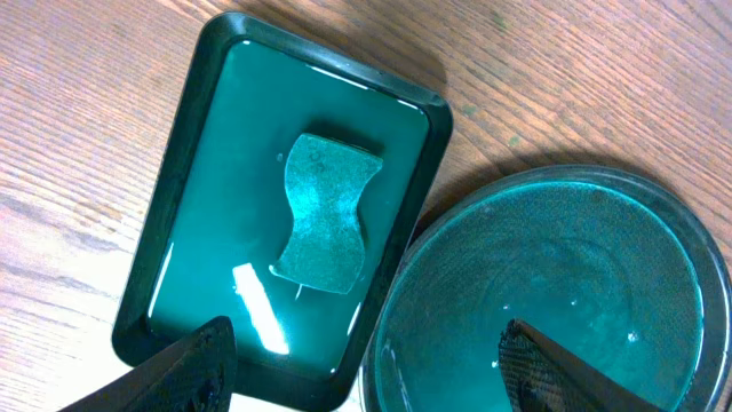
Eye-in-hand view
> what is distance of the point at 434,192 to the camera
32.5 cm.
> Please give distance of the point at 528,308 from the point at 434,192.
14.5 cm.
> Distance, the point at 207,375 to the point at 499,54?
31.9 cm.
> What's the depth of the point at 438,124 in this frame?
30.0 cm.
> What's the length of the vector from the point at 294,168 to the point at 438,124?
12.0 cm.
